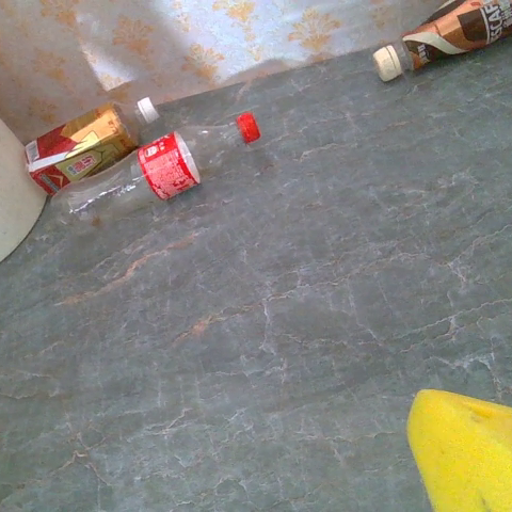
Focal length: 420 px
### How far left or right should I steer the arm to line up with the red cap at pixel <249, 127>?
right 5.0 cm

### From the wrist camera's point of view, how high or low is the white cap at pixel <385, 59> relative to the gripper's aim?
up 6.5 cm

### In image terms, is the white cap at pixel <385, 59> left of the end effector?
no

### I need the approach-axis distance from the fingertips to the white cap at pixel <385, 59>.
39.3 cm

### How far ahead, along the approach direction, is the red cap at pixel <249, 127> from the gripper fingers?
37.3 cm

